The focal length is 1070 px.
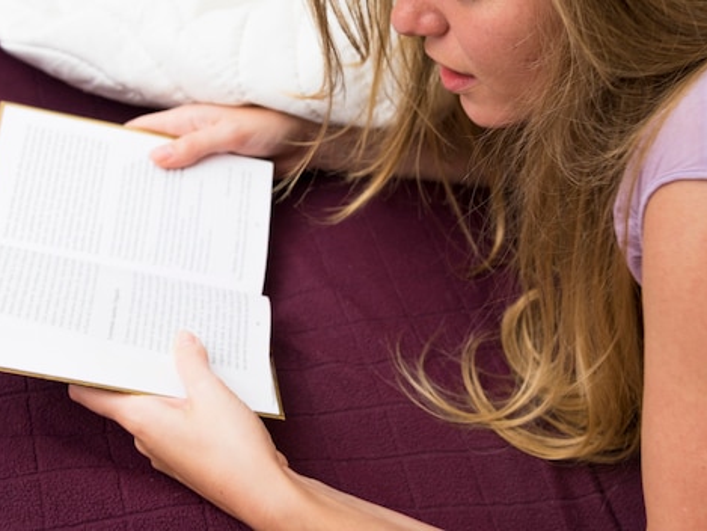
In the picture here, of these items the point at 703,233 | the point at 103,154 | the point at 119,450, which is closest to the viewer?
the point at 703,233

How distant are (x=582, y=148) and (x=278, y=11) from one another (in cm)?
43

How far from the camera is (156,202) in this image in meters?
1.06

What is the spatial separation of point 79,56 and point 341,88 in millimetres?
297

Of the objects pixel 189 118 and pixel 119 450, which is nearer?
pixel 119 450

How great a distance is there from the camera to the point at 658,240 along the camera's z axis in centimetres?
78

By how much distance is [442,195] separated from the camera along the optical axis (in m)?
1.23

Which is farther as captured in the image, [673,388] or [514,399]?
[514,399]

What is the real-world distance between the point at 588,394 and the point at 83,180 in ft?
1.74

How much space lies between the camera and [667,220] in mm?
775

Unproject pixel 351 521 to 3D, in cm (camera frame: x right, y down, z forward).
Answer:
(0, 20, 84)

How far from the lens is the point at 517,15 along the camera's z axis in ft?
2.73

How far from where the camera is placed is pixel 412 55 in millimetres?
1088

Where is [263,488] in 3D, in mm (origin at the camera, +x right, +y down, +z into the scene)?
(-72, 176, 844)

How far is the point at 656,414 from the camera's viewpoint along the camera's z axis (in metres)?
0.79

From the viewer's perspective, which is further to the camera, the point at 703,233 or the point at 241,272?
the point at 241,272

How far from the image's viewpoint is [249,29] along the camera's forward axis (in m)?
1.18

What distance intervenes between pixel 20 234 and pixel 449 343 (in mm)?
428

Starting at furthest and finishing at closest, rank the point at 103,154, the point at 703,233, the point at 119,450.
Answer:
1. the point at 103,154
2. the point at 119,450
3. the point at 703,233

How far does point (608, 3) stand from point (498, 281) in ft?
1.34

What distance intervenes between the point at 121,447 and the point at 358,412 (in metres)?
0.22

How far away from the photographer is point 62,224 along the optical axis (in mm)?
1000

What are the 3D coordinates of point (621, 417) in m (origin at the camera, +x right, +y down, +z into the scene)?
(0.25, 0.14, 1.02)
